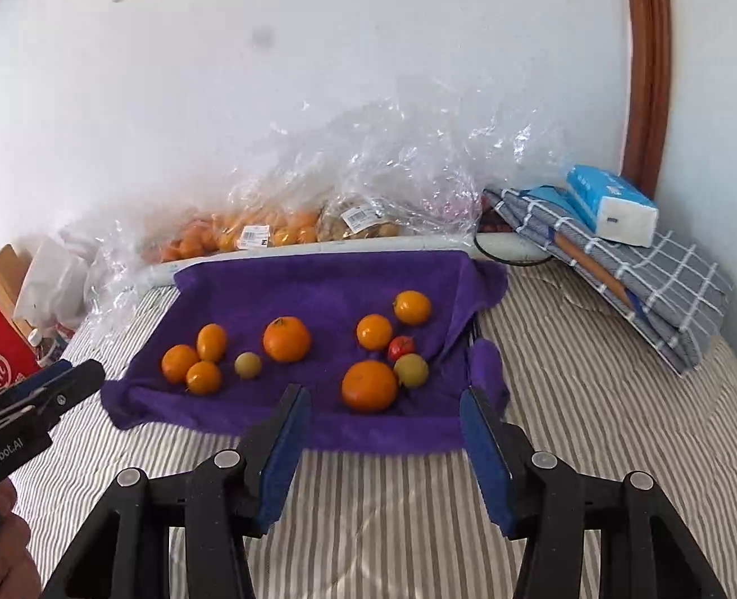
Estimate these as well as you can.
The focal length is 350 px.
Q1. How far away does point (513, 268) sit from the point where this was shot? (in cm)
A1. 38.8

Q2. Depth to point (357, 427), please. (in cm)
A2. 22.2

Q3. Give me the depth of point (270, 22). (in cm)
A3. 35.9

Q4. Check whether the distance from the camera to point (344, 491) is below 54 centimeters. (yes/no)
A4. Yes

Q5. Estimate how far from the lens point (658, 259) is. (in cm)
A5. 32.1

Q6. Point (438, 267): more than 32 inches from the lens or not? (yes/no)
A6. No

